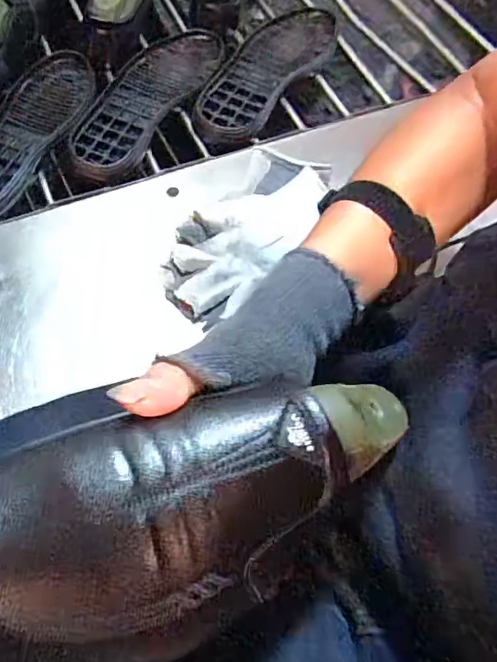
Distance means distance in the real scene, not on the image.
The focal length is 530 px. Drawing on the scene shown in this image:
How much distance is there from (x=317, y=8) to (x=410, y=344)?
0.64 metres

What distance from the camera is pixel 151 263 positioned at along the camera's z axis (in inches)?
20.00

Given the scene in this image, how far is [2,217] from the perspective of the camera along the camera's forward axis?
52.3 cm

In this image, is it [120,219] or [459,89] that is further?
[120,219]

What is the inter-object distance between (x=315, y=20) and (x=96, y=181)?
0.41 metres

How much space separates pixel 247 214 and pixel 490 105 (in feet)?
0.78

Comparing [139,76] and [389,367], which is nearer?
[389,367]

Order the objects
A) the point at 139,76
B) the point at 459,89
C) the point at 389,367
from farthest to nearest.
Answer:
the point at 139,76
the point at 459,89
the point at 389,367

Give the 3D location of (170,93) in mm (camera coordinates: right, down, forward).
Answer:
(-106, -306, 644)

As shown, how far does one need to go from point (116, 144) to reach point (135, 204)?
0.339ft

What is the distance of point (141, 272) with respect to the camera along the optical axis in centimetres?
50.5

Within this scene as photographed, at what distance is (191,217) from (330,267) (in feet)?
0.78

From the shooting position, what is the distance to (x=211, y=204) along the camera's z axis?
540 mm

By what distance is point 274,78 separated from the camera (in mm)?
682

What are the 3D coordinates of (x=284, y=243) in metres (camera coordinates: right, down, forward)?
(0.025, -0.089, 0.527)

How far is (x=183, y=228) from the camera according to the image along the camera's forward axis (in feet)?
1.73

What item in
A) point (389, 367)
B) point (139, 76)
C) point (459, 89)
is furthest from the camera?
point (139, 76)

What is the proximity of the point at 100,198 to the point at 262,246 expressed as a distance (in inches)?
7.17

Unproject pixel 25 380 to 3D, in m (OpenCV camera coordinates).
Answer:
(-0.200, 0.041, 0.436)

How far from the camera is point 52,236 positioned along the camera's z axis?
50.5cm

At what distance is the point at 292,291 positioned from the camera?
1.082 feet

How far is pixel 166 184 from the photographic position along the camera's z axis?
0.56 m
